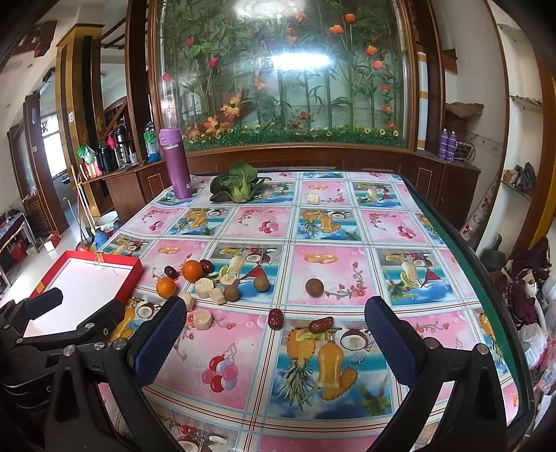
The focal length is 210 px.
Between pixel (241, 195) and pixel (155, 102), the lens is nearest to pixel (241, 195).
In camera coordinates, pixel (146, 156) has a depth of 140.8 centimetres.
Checking pixel (186, 131) against pixel (417, 229), the farther from the camera turns out to be pixel (186, 131).
From the viewpoint of this photo, pixel (256, 261) is 35.0 centimetres away.
From where the picture was taken, pixel (288, 161) is about 132.6 centimetres away.
Pixel (146, 156) and pixel (256, 261) are 160.4 centimetres apart.
